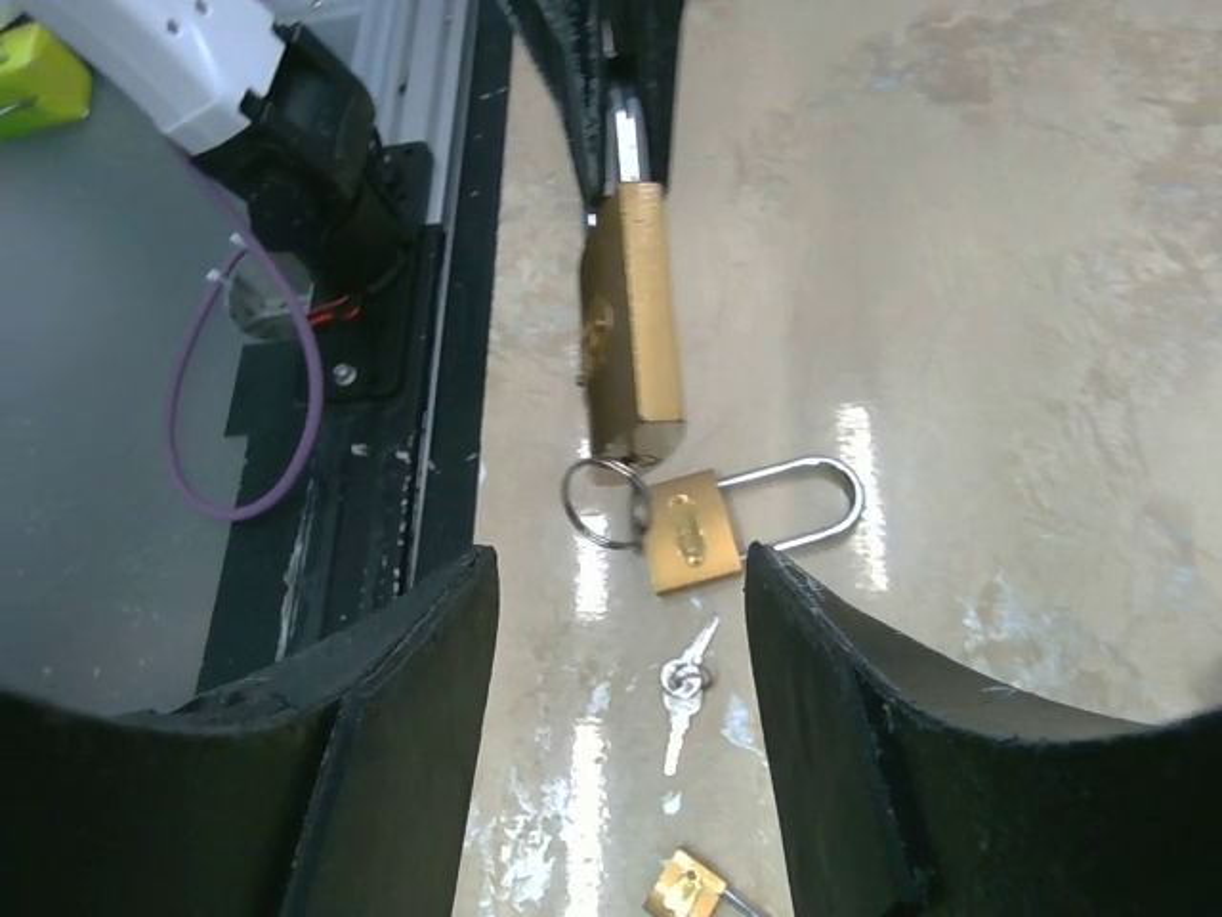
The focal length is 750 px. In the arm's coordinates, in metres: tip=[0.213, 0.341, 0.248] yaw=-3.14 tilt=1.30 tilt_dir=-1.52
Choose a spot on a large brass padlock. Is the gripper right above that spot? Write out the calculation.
Large brass padlock: at (631, 381)
Going straight down, the gripper lands at: (709, 701)
Error right in the image: about 0.005 m, after correcting for the viewing angle (in raw pixels, the point is left of the landing spot)
Error up in the image: about 0.030 m
Image right, in the arm's axes = (cos(yaw), sin(yaw)) = (cos(-3.14), sin(-3.14)) = (-1.000, -0.002)
Image up, in the arm's axes = (-sin(yaw), cos(yaw)) = (0.002, -1.000)
Move = error right * image right + error up * image up = 0.005 * (-1.000, -0.002) + 0.030 * (0.002, -1.000) = (-0.005, -0.030) m
New position = tip + move = (0.213, 0.341) + (-0.005, -0.030) = (0.208, 0.311) m
Distance to move = sqrt((-0.005)^2 + (-0.030)^2) = 0.030 m
Lined up (within 0.02 m)? 0.030 >= 0.02, so no
